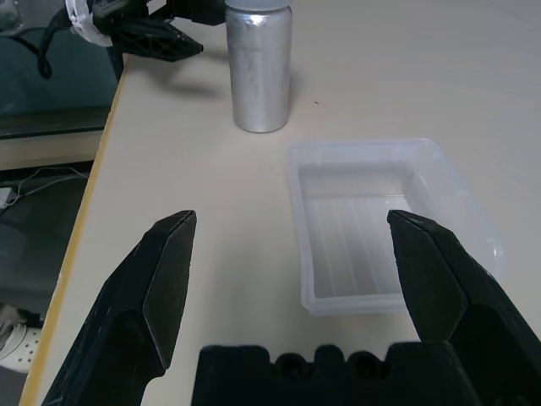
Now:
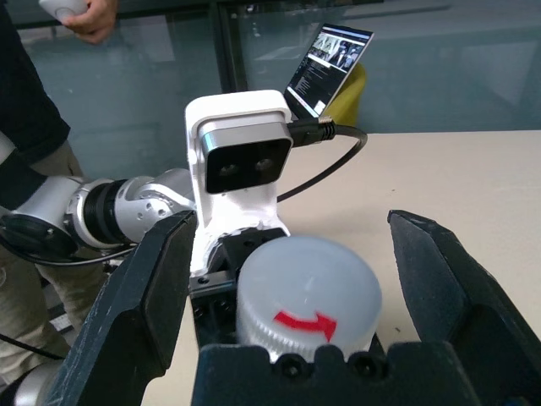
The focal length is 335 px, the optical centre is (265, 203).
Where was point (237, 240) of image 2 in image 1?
out of view
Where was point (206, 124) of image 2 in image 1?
out of view
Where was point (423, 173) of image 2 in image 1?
[309, 19]
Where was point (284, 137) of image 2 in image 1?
out of view
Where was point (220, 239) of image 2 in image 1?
out of view
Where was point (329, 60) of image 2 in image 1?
out of view
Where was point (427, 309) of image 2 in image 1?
on the gripper
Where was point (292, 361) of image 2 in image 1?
on the gripper
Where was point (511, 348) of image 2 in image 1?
on the gripper
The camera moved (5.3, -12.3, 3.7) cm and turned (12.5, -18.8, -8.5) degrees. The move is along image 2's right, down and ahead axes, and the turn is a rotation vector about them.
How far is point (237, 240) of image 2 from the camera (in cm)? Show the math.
In image 1: out of view, so can't triangulate
Estimated depth ≈ 18.9 cm
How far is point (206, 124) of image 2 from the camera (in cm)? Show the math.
In image 1: out of view, so can't triangulate
Estimated depth ≈ 16.6 cm
